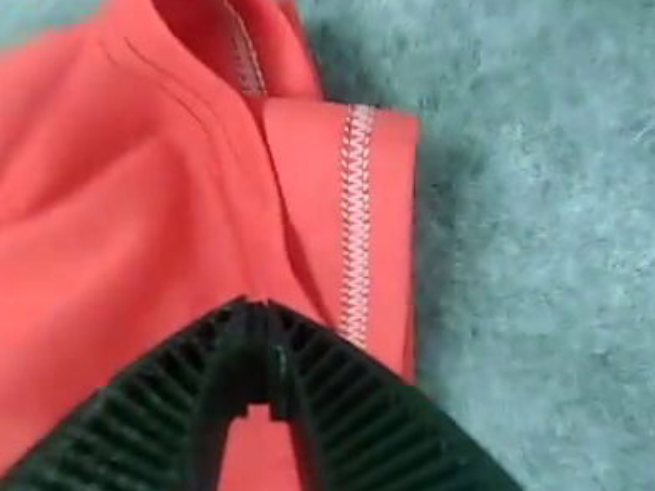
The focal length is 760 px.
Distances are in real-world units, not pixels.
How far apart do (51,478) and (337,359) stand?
0.044 meters

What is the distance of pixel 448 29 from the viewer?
0.189 metres

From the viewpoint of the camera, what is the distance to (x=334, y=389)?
4.32 inches

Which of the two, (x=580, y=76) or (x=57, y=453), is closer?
(x=57, y=453)

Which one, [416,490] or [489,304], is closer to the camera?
[416,490]

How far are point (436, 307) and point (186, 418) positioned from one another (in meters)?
0.119

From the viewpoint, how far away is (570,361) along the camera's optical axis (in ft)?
0.682

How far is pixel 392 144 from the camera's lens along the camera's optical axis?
17.2 cm

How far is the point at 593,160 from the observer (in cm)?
19.2

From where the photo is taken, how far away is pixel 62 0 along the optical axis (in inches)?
7.92

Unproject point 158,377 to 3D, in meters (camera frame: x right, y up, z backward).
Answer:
(-0.024, -0.019, -0.108)

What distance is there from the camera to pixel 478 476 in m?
0.093

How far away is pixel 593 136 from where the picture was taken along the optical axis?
0.625 feet

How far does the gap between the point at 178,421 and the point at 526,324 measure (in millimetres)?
129

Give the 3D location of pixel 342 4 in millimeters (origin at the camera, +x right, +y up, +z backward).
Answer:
(4, 61, -191)

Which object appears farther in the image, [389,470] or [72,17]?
[72,17]

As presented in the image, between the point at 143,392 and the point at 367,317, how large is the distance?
0.090 metres

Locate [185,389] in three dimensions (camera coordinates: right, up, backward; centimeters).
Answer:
(-2.0, -2.0, -10.8)

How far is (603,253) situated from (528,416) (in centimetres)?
5.0

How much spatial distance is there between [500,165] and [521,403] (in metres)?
0.067

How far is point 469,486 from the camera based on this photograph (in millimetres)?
92
